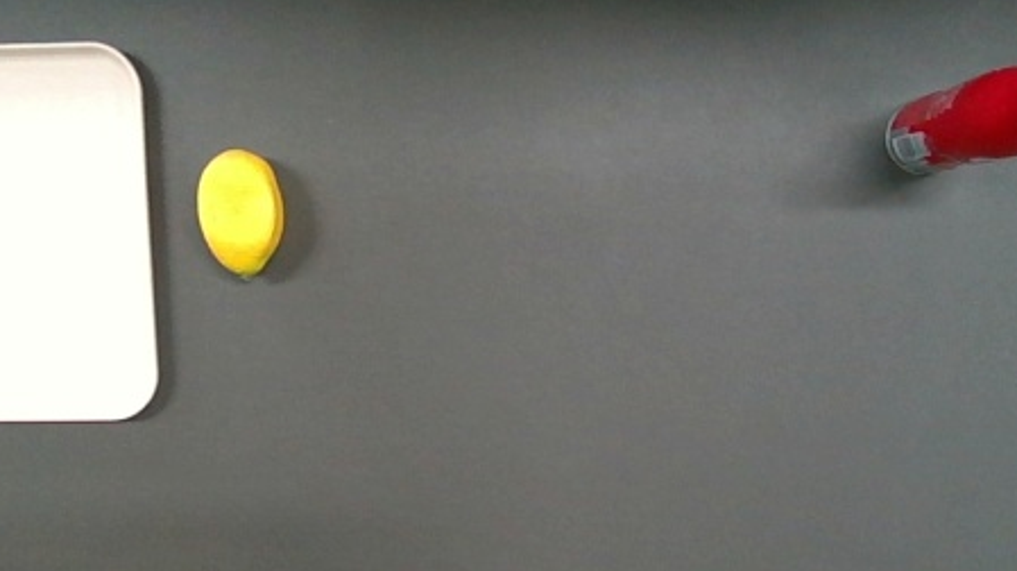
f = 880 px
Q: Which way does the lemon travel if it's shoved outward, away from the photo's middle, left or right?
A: left
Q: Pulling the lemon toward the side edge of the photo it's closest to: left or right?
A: left
